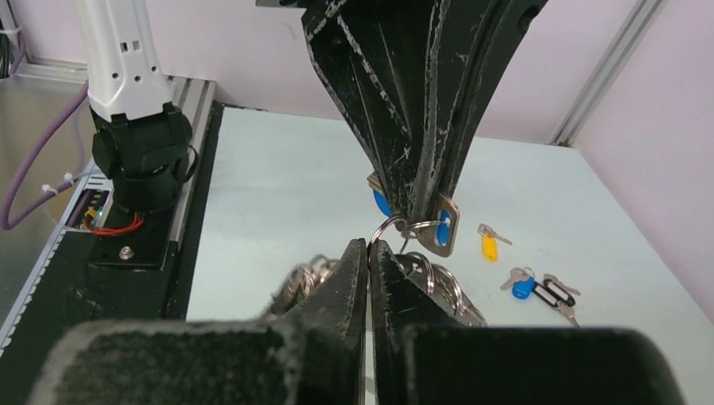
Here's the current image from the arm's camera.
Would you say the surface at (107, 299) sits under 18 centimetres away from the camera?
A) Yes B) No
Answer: B) No
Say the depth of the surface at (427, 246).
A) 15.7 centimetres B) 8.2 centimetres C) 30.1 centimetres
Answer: A) 15.7 centimetres
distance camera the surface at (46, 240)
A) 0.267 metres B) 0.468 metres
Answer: B) 0.468 metres
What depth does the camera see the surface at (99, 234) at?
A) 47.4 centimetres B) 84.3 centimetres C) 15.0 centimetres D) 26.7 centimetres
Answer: A) 47.4 centimetres
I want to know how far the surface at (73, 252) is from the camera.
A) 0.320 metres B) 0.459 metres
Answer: B) 0.459 metres
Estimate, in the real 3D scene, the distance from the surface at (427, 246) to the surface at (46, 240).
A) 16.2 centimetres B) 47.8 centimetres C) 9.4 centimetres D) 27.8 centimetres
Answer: B) 47.8 centimetres
